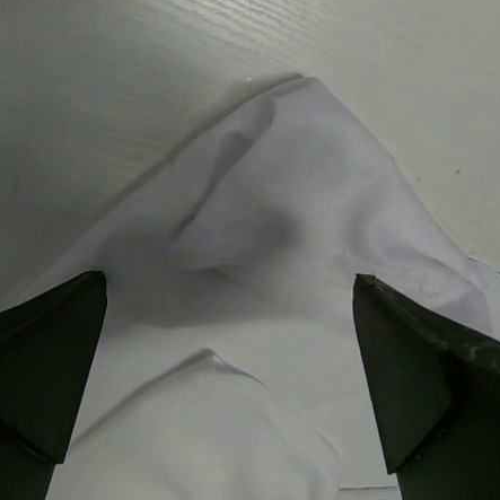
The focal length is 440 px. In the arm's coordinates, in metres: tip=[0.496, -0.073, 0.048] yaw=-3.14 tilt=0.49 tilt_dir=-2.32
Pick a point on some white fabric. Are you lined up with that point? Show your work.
White fabric: at (233, 257)
Where the gripper would land: (204, 242)
Error right in the image ≈ 0.011 m
Error up in the image ≈ -0.010 m
Image right, in the arm's axes = (cos(yaw), sin(yaw)) = (cos(-3.14), sin(-3.14)) = (-1.000, -0.002)
Image up, in the arm's axes = (-sin(yaw), cos(yaw)) = (0.002, -1.000)
Move = error right * image right + error up * image up = 0.011 * (-1.000, -0.002) + (-0.010) * (0.002, -1.000) = (-0.011, 0.010) m
Goal = tip + move = (0.496, -0.073) + (-0.011, 0.010) = (0.485, -0.063) m
Distance to move = sqrt((-0.011)^2 + 0.010^2) = 0.015 m
Lined up (within 0.02 m)? 0.015 < 0.02, so yes
